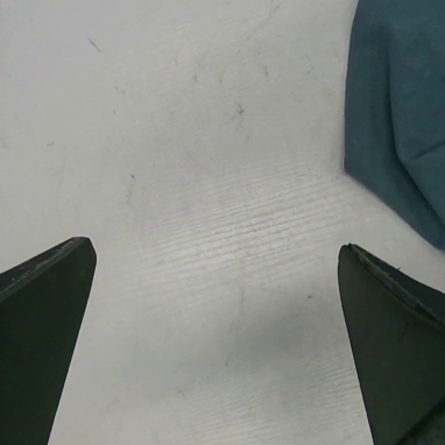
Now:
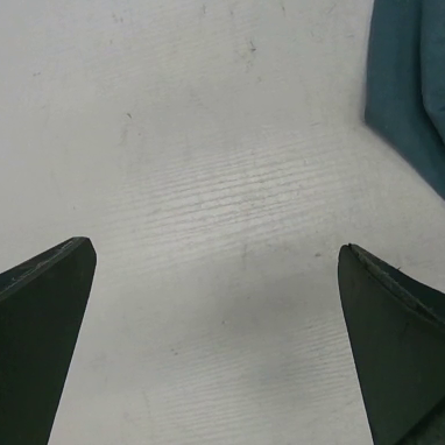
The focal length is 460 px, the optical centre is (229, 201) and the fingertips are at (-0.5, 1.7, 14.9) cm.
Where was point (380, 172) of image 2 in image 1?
[363, 217]
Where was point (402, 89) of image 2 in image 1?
[377, 140]
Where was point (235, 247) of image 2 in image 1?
[234, 293]
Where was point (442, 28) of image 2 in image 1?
[409, 83]
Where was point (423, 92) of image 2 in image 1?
[396, 142]
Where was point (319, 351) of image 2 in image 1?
[317, 387]
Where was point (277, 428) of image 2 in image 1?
out of view
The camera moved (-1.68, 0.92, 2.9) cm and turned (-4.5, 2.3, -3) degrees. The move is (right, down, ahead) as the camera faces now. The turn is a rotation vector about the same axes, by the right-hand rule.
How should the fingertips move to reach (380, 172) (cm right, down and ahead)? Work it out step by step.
Match in image 1: (363, 217)
Lens distortion: small
With the camera's turn undone = (363, 217) rotated by (4.5, -2.3, 3) degrees = (343, 187)
Parallax in x = 343 - 380 = -37 px
Pixels from centre = 343 - 229 = 114 px
Depth = (focal length * move right - pixels from centre * move ahead) / parallax = (460 * (-1.68) - 114 * 2.9) / (-37) = (-772.8 - 330.6) / (-37) = -1103.4 / (-37) = 29.8 cm
Right of the camera = (x - centre x) * depth / focal length = (380 - 229) * 29.8 / 460 = 9.8 cm
Down from the camera = (y - centre y) * depth / focal length = (172 - 201) * 29.8 / 460 = -1.9 cm
Offset = (right, down, depth) - fingertips = (9.8, -1.9, 29.8) - (-0.5, 1.7, 14.9) = (10.3, -3.6, 14.9) cm
Between the fingers? no
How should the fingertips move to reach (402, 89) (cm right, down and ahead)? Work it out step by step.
Match in image 1: (377, 140)
Lens distortion: small
With the camera's turn undone = (377, 140) rotated by (4.5, -2.3, 3) degrees = (363, 111)
Parallax in x = 363 - 402 = -39 px
Pixels from centre = 363 - 229 = 134 px
Depth = (focal length * move right - pixels from centre * move ahead) / parallax = (460 * (-1.68) - 134 * 2.9) / (-39) = (-772.8 - 388.6) / (-39) = -1161.4 / (-39) = 29.8 cm
Right of the camera = (x - centre x) * depth / focal length = (402 - 229) * 29.8 / 460 = 11.2 cm
Down from the camera = (y - centre y) * depth / focal length = (89 - 201) * 29.8 / 460 = -7.3 cm
Offset = (right, down, depth) - fingertips = (11.2, -7.3, 29.8) - (-0.5, 1.7, 14.9) = (11.7, -9.0, 14.9) cm
Between the fingers? no
